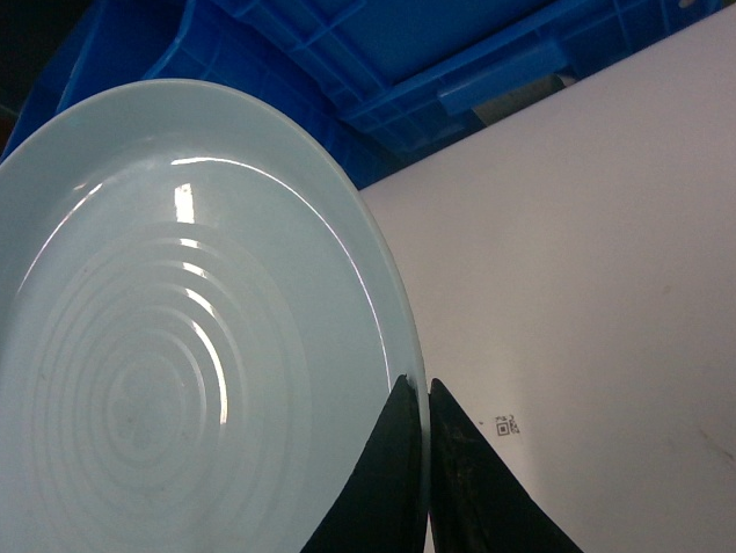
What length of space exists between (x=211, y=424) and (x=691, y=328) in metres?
0.260

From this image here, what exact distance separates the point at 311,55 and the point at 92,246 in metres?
0.299

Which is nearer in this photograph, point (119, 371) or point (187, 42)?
point (119, 371)

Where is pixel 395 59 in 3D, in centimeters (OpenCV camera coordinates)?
(2.4, -18.2, 39.4)

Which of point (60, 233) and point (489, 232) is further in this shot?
point (489, 232)

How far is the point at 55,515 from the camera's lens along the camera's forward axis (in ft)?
0.452

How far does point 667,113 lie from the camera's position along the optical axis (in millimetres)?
315

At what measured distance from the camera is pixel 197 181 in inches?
5.44

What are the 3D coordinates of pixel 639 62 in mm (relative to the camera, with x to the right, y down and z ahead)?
(199, -157, 339)

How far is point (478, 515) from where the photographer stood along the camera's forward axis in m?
0.064

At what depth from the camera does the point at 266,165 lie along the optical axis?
12.5 centimetres

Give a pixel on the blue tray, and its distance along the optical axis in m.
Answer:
[269,73], 0.405 m

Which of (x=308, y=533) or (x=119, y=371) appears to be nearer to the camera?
(x=308, y=533)

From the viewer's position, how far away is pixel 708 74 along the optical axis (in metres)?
0.307

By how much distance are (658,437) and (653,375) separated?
0.034 m

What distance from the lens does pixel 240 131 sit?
123 millimetres

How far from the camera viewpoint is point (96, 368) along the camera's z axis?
0.144 meters

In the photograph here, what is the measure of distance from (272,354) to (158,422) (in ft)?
0.136
